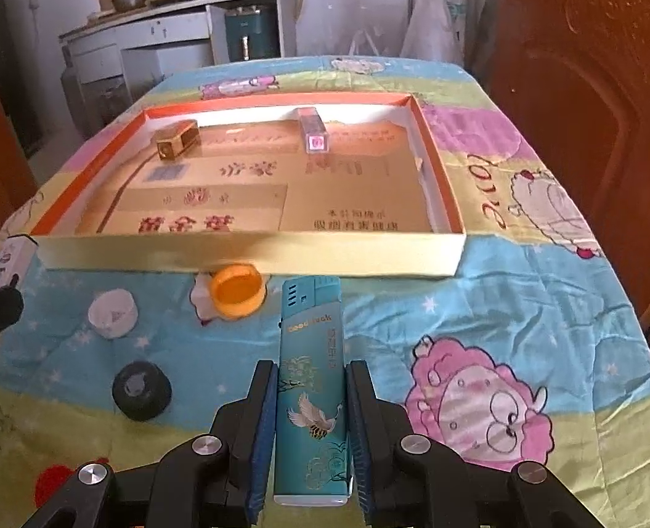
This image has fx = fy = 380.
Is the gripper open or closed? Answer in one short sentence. It is closed around an object.
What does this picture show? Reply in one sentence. A robot gripper holds a teal box with a bird design above a colorful cartoon-print cloth, with some bottle caps and a shallow open box lid holding two small blocks nearby.
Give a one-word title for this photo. Grasping
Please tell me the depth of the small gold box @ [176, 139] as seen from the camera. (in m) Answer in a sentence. The camera is 0.335 m from the small gold box @ [176, 139].
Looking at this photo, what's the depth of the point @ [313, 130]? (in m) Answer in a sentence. Its depth is about 0.315 m.
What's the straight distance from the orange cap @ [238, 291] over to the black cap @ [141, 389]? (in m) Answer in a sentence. My estimate is 0.076 m.
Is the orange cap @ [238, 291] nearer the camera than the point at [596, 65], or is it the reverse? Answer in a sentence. The orange cap @ [238, 291] is closest.
